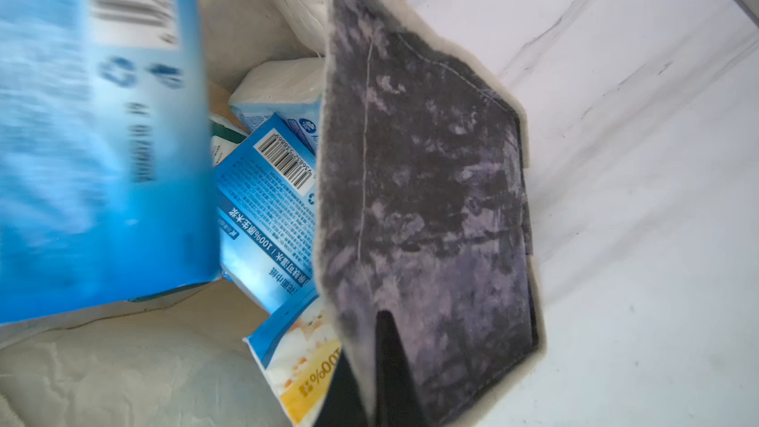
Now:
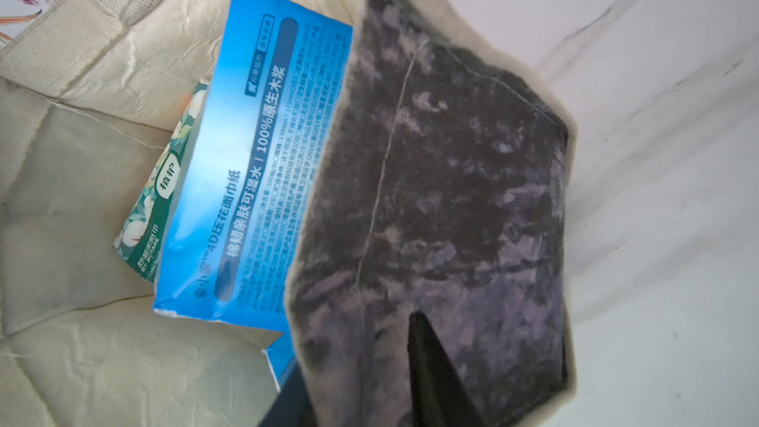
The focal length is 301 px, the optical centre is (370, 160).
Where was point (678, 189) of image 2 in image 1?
[627, 176]
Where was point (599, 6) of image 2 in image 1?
[552, 16]
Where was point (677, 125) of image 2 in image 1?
[623, 120]
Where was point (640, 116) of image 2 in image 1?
[592, 113]
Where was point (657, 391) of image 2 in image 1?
[619, 361]
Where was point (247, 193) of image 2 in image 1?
moved
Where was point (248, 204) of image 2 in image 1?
moved
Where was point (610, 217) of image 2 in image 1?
[571, 205]
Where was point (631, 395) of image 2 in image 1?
[597, 367]
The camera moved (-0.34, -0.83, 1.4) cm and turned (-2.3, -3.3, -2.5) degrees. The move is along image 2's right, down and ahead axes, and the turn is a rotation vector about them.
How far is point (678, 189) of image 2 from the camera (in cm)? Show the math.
Match in image 1: (627, 176)
Lens distortion: small
Without the rotation = (627, 176) rotated by (2.3, 3.3, 2.5) degrees = (657, 177)
Parallax in x = 657 − 678 = -21 px
Pixels from centre = 657 − 370 = 287 px
Depth = (focal length × move right − pixels from centre × move ahead) / parallax = (301 × (-0.34) − 287 × 1.4) / (-21) = (-102.34 − 401.8) / (-21) = -504.14 / (-21) = 24.0 cm
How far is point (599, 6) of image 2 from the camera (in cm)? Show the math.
Match in image 1: (552, 16)
Lens distortion: small, but non-square pixels can throw off triangulation
Depth ≈ 31.2 cm
